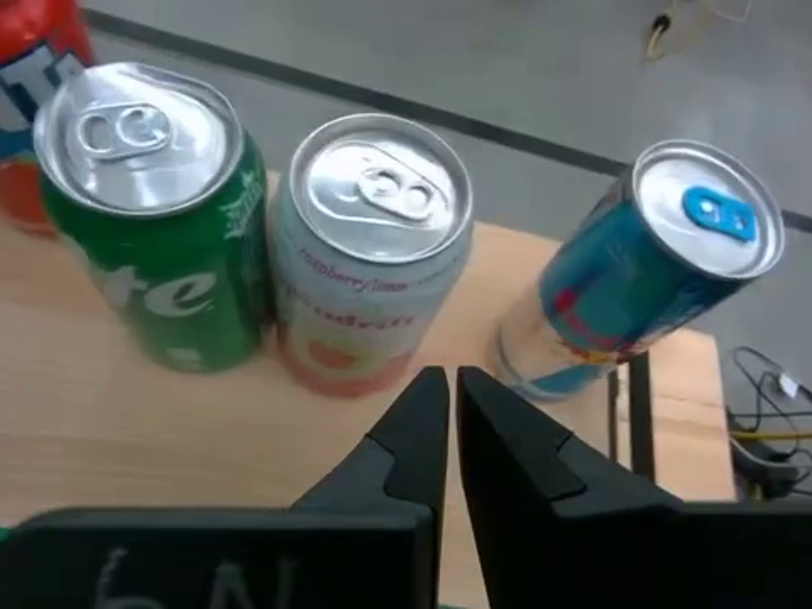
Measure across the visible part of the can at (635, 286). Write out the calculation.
Actual span ≈ 4.8 cm
Edge pixels: (589, 214), (666, 334)
Span in the image = √((666 - 589)² + (334 - 214)²) = 143 px
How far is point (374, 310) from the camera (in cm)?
16.7
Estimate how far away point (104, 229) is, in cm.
14.7
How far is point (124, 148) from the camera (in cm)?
14.8
